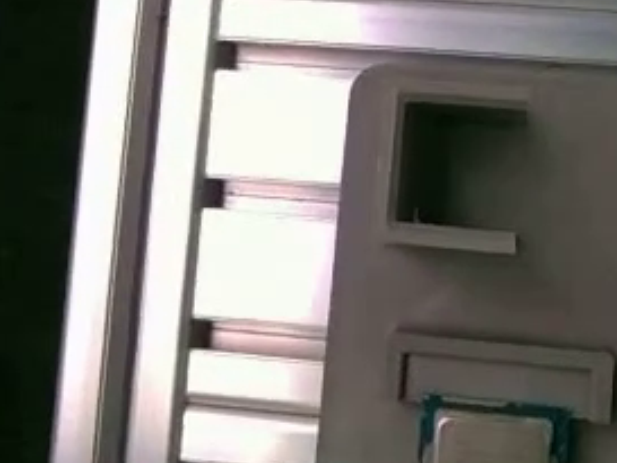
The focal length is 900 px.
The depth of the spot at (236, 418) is 261 millimeters.
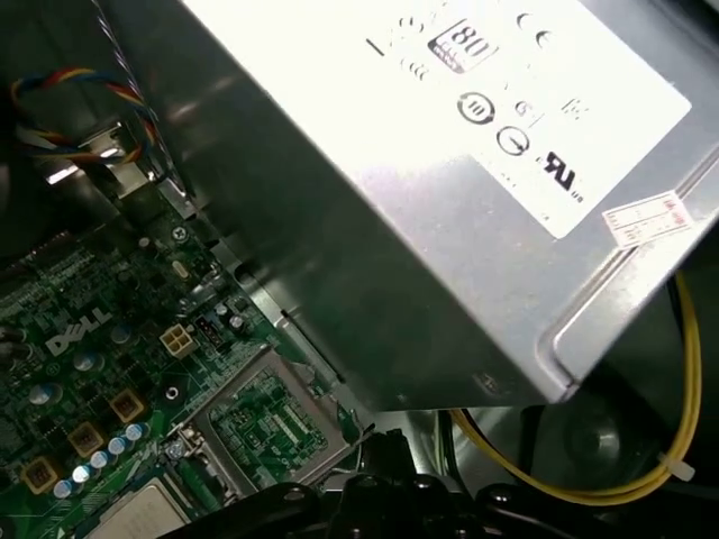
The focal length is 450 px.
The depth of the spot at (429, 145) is 71 millimeters.
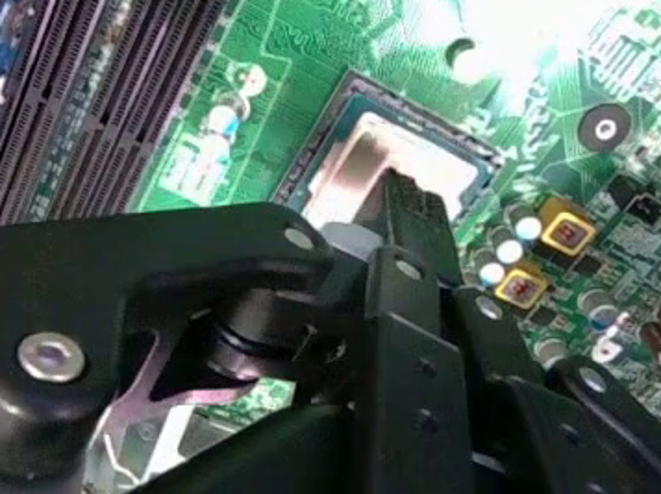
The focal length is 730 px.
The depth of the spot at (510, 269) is 180 millimeters.
